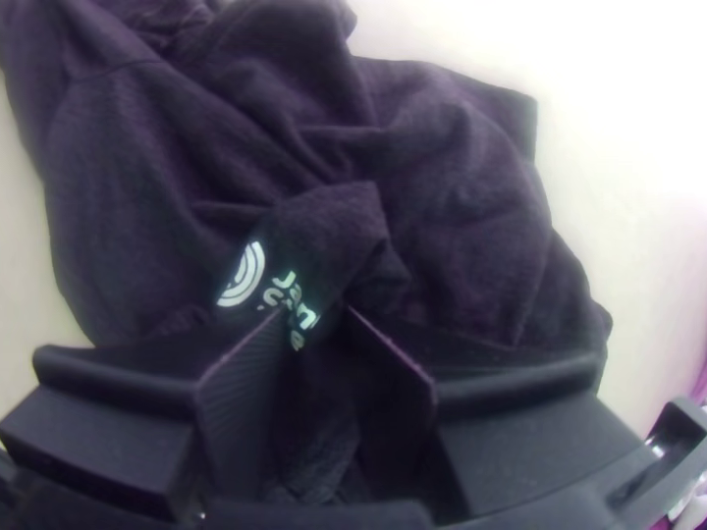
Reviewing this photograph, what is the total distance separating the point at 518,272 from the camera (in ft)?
0.357

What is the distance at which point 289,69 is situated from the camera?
118 millimetres

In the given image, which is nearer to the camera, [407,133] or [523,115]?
[407,133]

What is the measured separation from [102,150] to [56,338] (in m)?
0.105

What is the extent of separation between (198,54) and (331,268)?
11.3 centimetres

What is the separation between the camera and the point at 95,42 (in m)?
0.112

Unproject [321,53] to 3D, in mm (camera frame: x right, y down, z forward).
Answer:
(-11, -84, 116)

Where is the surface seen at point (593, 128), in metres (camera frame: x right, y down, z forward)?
(0.144, -0.073, 0.148)

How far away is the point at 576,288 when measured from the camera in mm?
108

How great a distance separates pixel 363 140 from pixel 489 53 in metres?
0.108

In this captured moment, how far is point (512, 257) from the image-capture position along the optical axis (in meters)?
0.110

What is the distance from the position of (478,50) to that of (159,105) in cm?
16.5

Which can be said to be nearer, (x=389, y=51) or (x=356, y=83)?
(x=356, y=83)

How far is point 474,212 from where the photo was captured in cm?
11.3

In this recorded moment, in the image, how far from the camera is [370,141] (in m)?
0.113

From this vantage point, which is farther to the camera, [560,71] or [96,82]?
[560,71]

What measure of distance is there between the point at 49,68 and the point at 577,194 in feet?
1.013

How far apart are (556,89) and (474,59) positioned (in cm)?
5.4

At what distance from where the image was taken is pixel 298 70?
118 millimetres

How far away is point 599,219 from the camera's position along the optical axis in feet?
0.471

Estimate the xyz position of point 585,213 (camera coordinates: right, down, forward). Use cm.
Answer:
(12.1, -2.2, 14.3)
